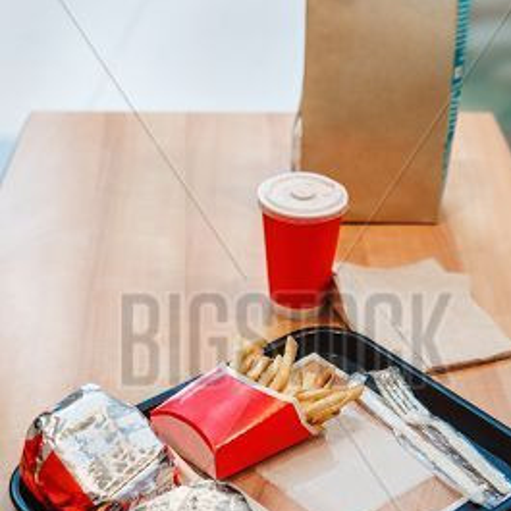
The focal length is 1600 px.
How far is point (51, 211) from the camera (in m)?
1.728
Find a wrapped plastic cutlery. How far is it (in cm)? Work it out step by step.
Pixel: (436, 440)
Edges: (373, 378), (500, 500)
Size in pixels = sqrt((500 - 373)**2 + (500 - 378)**2) = 176 px
Physical size ~ 15.3 cm
Distance from the camera = focal length * physical size / size in pixels = 1600 * 15.3 / 176 = 139.1 cm
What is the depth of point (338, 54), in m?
1.611
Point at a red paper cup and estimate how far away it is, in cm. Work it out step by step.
Pixel: (301, 238)
Edges: (297, 315), (303, 174)
Size in pixels = sqrt((303 - 297)**2 + (315 - 174)**2) = 141 px
Physical size ~ 13.4 cm
Distance from the camera = focal length * physical size / size in pixels = 1600 * 13.4 / 141 = 152.1 cm
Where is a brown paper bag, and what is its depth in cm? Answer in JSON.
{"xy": [382, 70], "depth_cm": 162.1}
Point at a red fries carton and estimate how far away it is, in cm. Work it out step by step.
Pixel: (228, 423)
Edges: (151, 421), (315, 429)
Size in pixels = sqrt((315 - 151)**2 + (429 - 421)**2) = 164 px
Physical size ~ 13.9 cm
Distance from the camera = focal length * physical size / size in pixels = 1600 * 13.9 / 164 = 135.6 cm
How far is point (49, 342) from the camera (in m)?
1.517
